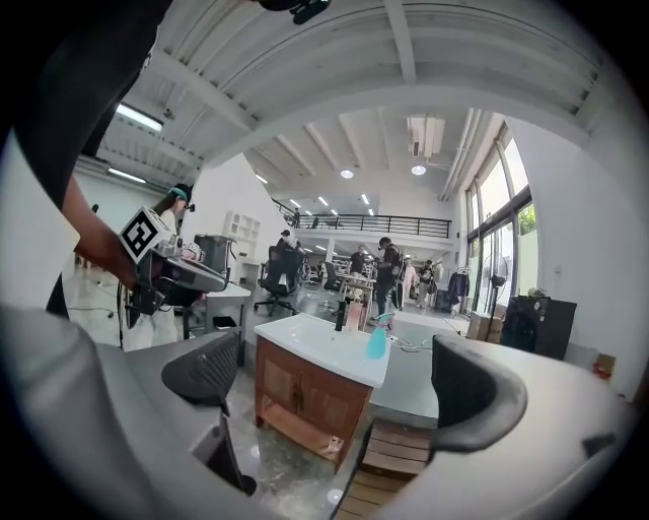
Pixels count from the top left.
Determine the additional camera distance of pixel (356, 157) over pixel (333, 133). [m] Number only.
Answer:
1.0
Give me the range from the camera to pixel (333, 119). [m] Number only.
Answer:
4.9
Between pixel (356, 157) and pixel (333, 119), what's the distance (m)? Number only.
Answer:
2.3
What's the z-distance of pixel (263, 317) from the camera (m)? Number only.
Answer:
2.2
